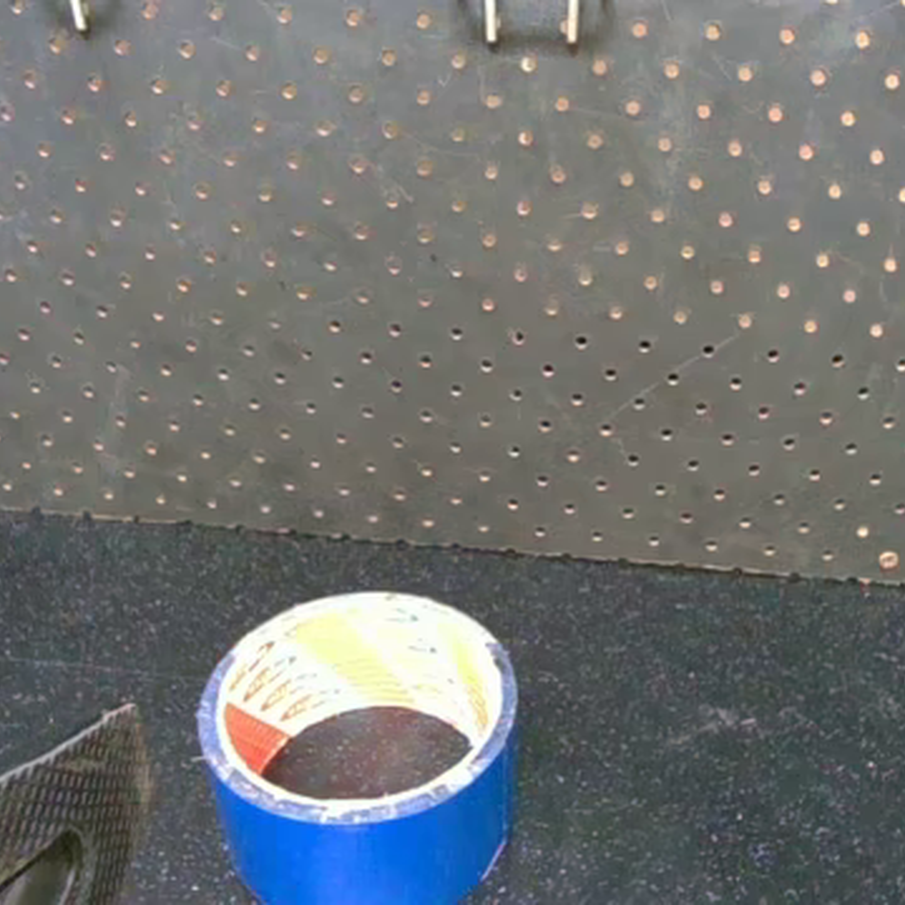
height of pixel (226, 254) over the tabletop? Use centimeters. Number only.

13.0

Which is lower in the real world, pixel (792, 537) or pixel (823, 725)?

pixel (823, 725)

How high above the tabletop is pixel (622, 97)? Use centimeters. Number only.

19.5

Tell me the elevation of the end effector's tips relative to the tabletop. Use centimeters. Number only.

15.6

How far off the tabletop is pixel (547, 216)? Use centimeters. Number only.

15.2

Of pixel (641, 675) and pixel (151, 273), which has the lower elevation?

pixel (641, 675)

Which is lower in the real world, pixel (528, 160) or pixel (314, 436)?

pixel (314, 436)

